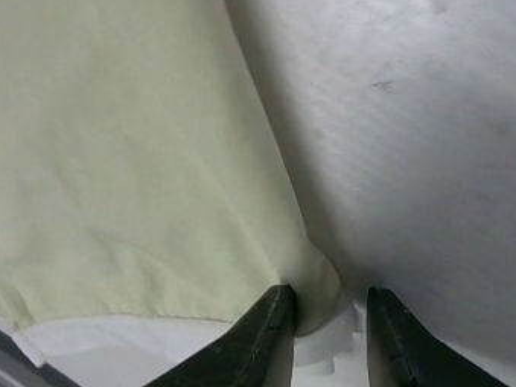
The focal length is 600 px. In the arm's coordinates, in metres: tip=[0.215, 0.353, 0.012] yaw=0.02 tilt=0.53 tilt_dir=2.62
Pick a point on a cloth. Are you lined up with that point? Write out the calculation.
Cloth: at (52, 90)
Going straight down, the gripper lands at: (326, 281)
Error right in the picture ~ -0.087 m
Error up in the picture ~ 0.034 m
Picture right, in the arm's axes = (cos(yaw), sin(yaw)) = (cos(0.02), sin(0.02)) = (1.000, 0.020)
Picture up, in the arm's axes = (-sin(yaw), cos(yaw)) = (-0.020, 1.000)
Move = error right * picture right + error up * picture up = -0.087 * (1.000, 0.020) + 0.034 * (-0.020, 1.000) = (-0.088, 0.032) m
Goal = tip + move = (0.215, 0.353) + (-0.088, 0.032) = (0.127, 0.385) m
Distance to move = sqrt((-0.088)**2 + 0.032**2) = 0.094 m
Lined up (within 0.02 m)? 0.094 >= 0.02, so no
